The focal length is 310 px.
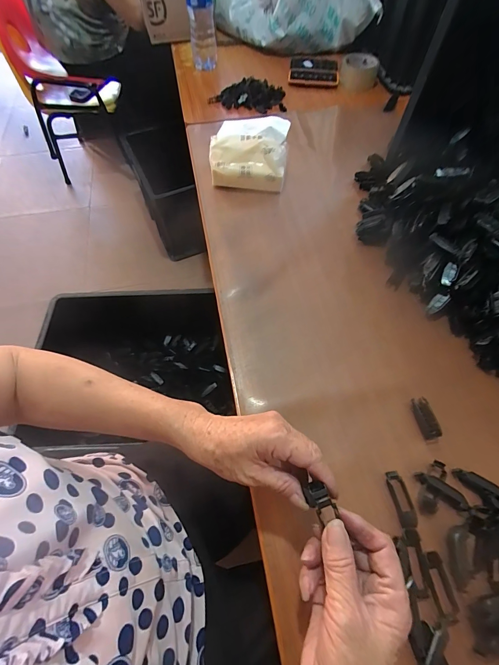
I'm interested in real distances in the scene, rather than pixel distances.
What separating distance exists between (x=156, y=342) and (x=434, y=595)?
876mm

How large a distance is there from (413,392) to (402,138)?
0.484 metres

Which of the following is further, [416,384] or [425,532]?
[416,384]

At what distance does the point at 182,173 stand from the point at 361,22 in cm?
79.1

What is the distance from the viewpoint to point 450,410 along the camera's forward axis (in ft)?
1.343

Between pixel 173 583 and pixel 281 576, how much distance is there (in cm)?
12.5

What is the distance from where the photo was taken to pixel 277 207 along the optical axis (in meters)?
0.597

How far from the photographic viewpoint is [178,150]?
1269mm

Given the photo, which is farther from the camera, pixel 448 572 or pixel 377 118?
pixel 377 118

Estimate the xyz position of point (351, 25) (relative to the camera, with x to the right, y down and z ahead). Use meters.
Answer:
(0.297, -0.893, 0.908)

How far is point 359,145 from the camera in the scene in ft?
2.230

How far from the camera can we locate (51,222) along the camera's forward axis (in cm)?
146.2

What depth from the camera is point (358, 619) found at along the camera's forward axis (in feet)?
0.668

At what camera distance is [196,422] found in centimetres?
29.4

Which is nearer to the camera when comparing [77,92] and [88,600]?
[88,600]

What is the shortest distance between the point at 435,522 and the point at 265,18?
4.445ft

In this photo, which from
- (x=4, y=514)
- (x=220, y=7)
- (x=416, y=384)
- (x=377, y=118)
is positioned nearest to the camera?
(x=4, y=514)

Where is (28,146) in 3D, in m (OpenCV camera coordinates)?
(-1.234, -1.042, 1.747)

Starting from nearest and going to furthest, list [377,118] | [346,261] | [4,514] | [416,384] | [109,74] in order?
1. [4,514]
2. [416,384]
3. [346,261]
4. [377,118]
5. [109,74]

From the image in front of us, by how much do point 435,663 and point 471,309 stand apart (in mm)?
388

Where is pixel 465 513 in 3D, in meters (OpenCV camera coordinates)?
(0.233, 0.195, 0.337)

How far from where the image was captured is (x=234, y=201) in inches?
23.74

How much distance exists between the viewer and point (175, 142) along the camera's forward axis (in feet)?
4.079
